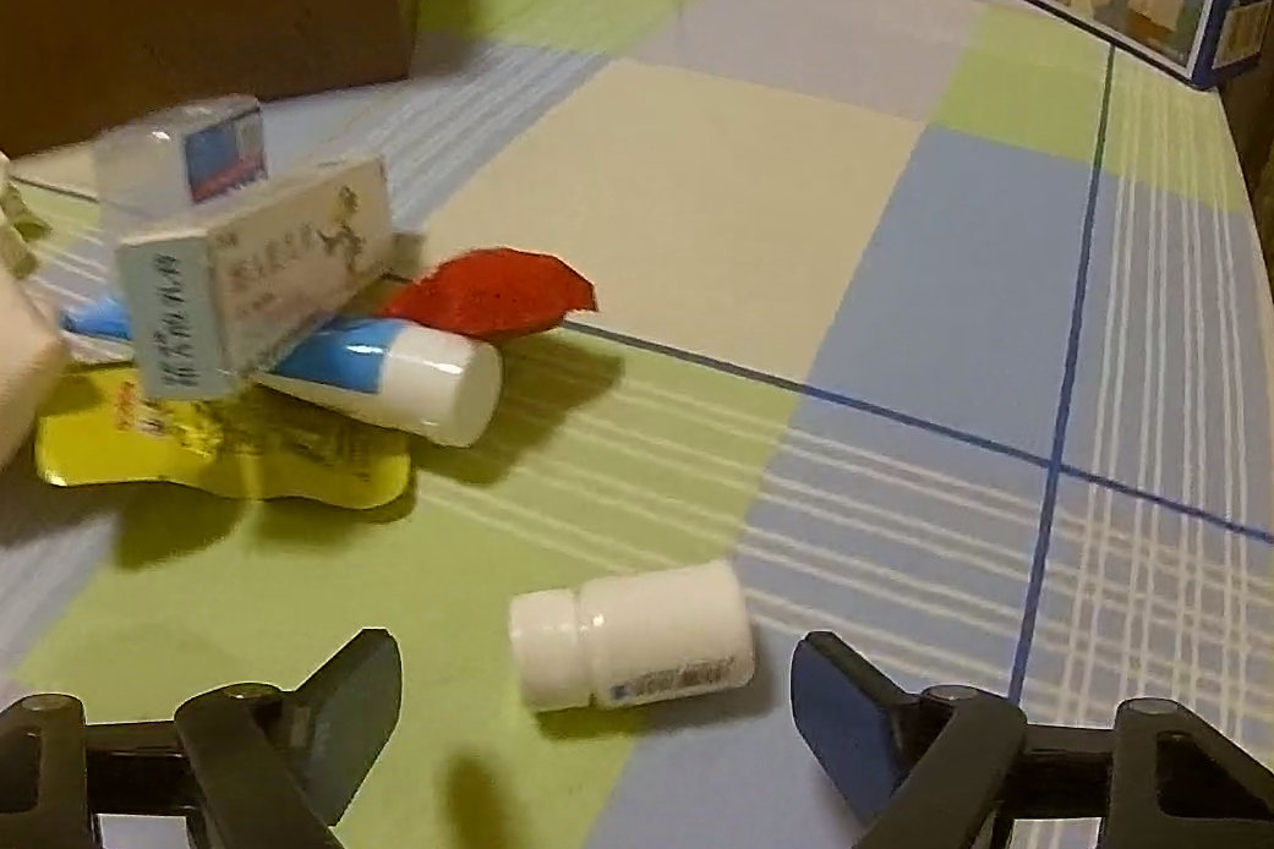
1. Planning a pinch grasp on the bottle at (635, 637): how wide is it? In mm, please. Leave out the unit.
27
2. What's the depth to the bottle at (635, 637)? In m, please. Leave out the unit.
0.178
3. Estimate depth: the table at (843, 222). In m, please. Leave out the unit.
0.308
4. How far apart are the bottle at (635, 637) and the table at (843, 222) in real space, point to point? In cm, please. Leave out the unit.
19.1
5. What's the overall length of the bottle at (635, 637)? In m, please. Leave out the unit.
0.048
